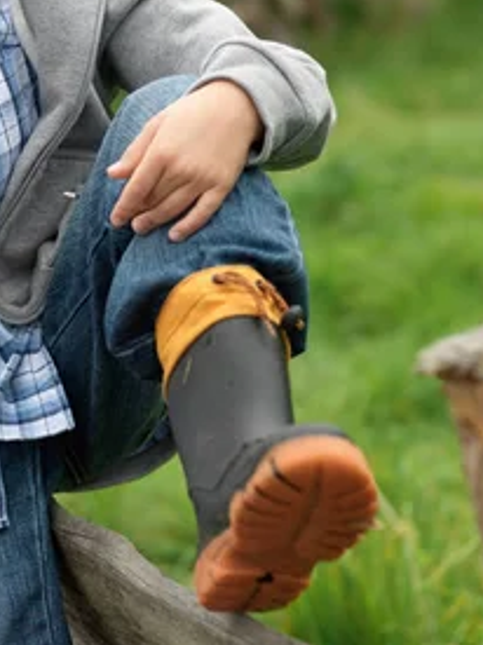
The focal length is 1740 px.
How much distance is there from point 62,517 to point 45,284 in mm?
274

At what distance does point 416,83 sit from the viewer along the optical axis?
766 centimetres

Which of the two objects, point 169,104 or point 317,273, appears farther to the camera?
point 317,273

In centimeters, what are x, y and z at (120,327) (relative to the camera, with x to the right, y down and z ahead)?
(-12, 0, 180)

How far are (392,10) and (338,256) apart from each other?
14.6 feet

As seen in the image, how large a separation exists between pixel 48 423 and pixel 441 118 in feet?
17.0

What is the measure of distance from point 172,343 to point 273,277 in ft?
0.51

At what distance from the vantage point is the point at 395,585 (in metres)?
2.77

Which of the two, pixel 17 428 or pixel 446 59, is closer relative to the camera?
pixel 17 428

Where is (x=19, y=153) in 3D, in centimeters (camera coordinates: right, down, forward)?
(-26, -20, 205)

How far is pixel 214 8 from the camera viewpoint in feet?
6.74

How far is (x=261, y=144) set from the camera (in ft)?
6.03

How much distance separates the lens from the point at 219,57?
1897 millimetres

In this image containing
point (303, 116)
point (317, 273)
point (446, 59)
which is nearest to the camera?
point (303, 116)

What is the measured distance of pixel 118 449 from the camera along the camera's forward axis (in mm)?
2194

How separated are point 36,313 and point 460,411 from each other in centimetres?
86

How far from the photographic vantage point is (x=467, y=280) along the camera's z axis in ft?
15.5

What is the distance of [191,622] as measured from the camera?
1.76 metres

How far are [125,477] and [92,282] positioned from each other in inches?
13.9

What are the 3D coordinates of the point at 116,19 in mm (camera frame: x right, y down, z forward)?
(-151, -366, 2088)

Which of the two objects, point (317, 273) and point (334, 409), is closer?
point (334, 409)

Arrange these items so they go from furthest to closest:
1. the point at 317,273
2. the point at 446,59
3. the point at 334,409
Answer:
the point at 446,59 > the point at 317,273 > the point at 334,409

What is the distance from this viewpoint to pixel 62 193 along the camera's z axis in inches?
82.2
